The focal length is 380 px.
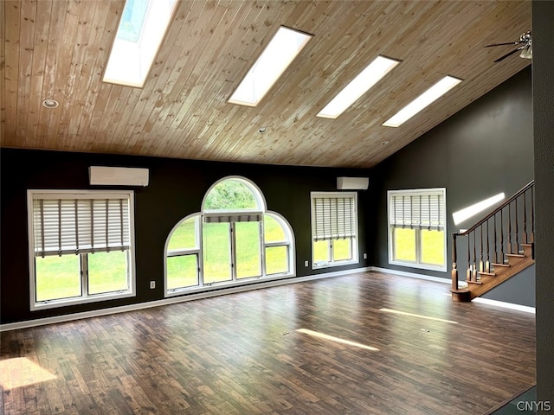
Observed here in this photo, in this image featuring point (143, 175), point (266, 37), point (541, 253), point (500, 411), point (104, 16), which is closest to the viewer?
point (541, 253)

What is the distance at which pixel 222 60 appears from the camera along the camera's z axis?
4.43 m

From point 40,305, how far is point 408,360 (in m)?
5.08

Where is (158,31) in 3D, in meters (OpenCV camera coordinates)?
(-1.28, -1.91, 4.13)

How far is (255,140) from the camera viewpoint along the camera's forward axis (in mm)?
6605

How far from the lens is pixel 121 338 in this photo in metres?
4.91

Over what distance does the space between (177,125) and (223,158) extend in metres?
1.60

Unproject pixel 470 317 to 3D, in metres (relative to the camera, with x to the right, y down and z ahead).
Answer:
(2.80, 1.60, 5.53)

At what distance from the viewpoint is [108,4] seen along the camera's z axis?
3438mm

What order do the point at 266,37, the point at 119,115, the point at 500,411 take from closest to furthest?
the point at 500,411
the point at 266,37
the point at 119,115

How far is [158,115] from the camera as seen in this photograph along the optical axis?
527cm

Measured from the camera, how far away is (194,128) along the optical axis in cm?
580

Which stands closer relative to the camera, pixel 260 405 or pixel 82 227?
pixel 260 405

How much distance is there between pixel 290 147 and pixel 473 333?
4.27 metres

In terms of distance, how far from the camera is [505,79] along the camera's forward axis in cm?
668

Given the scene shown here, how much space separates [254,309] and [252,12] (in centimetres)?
428

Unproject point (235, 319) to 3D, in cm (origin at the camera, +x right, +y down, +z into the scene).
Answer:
(-61, 166, 564)

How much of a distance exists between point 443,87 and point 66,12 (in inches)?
228

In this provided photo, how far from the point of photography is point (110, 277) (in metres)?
6.22

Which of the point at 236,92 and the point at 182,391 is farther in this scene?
the point at 236,92

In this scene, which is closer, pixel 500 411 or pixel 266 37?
pixel 500 411

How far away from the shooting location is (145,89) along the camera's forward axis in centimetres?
466

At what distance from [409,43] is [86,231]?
17.7ft
